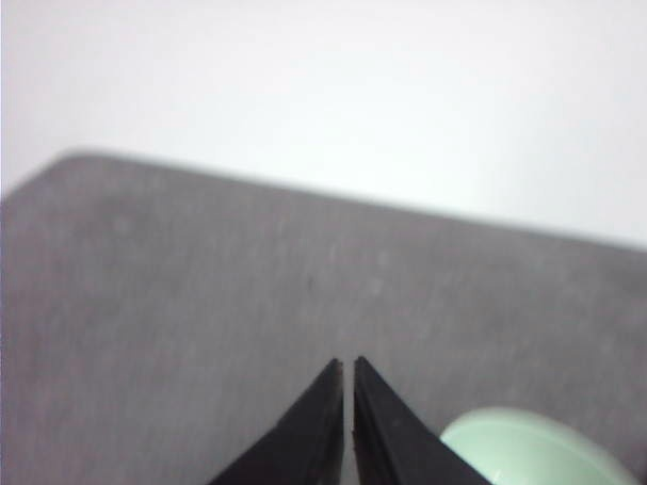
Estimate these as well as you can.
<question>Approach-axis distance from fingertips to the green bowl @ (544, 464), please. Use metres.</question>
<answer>0.149 m along the approach axis.</answer>
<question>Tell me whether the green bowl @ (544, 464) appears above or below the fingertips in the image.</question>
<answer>The green bowl @ (544, 464) appears below the fingertips in the image.</answer>
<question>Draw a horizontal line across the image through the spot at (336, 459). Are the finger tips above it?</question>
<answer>Yes.</answer>
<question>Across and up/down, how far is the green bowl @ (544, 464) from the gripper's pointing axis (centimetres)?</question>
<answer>Shift 12.8 cm right and 17.1 cm down.</answer>
